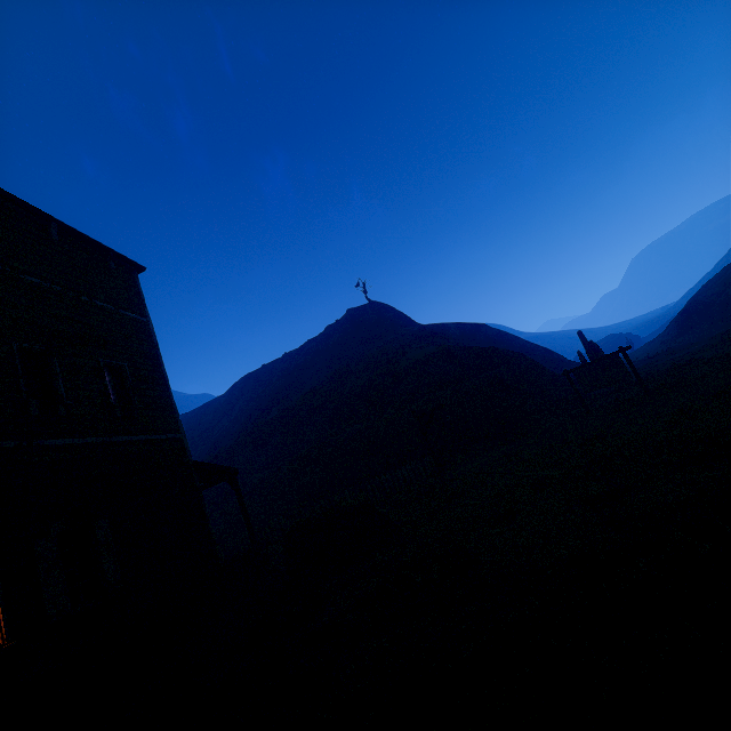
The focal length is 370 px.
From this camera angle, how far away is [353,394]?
27.7 metres

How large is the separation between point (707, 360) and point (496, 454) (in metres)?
11.6

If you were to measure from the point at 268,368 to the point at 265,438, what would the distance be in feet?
86.0

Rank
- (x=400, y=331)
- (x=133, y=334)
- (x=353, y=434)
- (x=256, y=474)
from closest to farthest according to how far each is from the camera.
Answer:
(x=133, y=334)
(x=353, y=434)
(x=256, y=474)
(x=400, y=331)

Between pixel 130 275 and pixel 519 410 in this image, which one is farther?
pixel 519 410

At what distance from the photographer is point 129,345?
10.7 m

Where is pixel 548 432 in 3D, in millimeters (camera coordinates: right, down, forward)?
(8174, 2979, 16297)

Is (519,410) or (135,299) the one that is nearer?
(135,299)

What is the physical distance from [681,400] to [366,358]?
26410 millimetres

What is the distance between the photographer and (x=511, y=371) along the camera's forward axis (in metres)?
22.9

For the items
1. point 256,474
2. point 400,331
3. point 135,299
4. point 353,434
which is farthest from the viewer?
point 400,331

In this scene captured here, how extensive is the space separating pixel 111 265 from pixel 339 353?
1331 inches

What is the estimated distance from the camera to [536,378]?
2284cm

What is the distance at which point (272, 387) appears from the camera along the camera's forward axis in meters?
45.4

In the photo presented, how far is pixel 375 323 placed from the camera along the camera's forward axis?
4691cm

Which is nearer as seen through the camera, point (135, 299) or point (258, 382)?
point (135, 299)

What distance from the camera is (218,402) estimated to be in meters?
60.3

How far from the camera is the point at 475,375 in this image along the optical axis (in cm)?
2391

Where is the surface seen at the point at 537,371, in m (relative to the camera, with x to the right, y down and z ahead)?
(10.96, 0.40, 23.31)

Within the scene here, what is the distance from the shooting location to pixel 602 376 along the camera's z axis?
16062 mm

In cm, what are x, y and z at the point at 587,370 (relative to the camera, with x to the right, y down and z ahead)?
(1009, 23, 1659)

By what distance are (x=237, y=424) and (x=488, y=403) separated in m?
31.4

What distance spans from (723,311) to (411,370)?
103 ft
